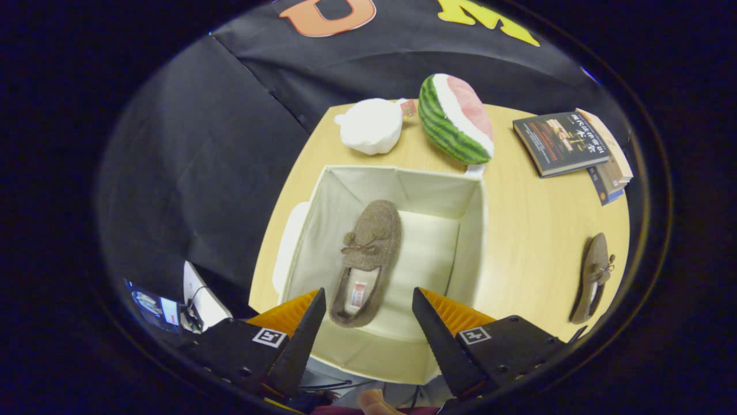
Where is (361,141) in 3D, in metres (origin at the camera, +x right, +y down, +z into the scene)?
(-0.025, -0.167, 0.362)

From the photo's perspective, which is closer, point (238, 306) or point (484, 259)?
point (484, 259)

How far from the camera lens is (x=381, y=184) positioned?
0.824 feet

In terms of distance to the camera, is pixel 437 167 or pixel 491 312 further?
pixel 437 167

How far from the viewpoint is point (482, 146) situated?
0.869 feet

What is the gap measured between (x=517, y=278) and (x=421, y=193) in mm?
251

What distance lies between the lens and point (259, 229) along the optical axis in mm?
840

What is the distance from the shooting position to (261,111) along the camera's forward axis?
22.86 inches

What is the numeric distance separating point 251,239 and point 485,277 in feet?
3.274

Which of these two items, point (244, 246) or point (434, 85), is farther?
point (244, 246)

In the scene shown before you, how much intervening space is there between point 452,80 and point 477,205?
348 millimetres

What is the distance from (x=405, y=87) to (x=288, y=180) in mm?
543

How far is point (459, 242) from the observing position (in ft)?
0.883

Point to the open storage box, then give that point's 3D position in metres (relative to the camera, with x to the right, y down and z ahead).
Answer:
(472, 230), at (0.112, 0.025, 0.188)

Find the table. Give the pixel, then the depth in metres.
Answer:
(530, 242), 0.248 metres

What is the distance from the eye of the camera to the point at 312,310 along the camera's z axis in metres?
0.102

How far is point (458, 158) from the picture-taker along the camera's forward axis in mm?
313

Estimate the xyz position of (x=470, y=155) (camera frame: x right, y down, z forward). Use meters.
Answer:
(0.171, -0.114, 0.284)

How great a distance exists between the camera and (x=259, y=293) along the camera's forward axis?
0.382m
